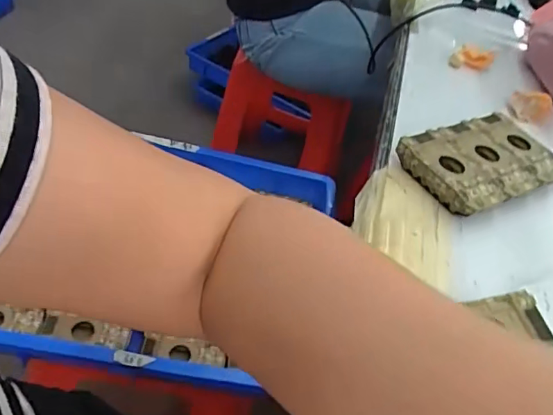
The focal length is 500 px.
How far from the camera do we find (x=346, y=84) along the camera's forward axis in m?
1.076

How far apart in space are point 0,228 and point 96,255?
0.042 meters

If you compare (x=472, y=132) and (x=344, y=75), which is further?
(x=344, y=75)

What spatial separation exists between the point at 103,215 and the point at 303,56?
2.959 feet

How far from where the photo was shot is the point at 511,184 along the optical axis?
438 millimetres

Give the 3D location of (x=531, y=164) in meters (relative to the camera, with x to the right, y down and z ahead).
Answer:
(0.240, -0.040, 0.464)

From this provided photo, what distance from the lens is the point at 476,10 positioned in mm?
726

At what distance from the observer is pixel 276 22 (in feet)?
3.353

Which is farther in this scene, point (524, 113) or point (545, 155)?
point (524, 113)

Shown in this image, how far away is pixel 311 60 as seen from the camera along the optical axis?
1021 millimetres

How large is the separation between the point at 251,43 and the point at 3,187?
95.8 cm

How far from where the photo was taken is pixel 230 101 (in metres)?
1.435

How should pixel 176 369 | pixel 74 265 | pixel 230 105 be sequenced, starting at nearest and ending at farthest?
pixel 74 265 → pixel 176 369 → pixel 230 105

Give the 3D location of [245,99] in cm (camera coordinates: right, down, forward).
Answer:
(-8.3, -29.3, 136.1)

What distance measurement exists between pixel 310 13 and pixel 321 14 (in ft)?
0.082

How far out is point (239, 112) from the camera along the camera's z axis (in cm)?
145.5

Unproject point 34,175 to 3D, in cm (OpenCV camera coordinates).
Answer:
(-7.8, -1.0, 16.2)

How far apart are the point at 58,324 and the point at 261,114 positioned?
3.330 ft

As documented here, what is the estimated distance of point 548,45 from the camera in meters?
0.621

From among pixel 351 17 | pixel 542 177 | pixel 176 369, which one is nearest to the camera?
pixel 542 177

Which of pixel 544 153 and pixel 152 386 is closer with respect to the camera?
pixel 544 153

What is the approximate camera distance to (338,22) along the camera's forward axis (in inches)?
37.31

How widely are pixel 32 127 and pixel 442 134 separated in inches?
15.31
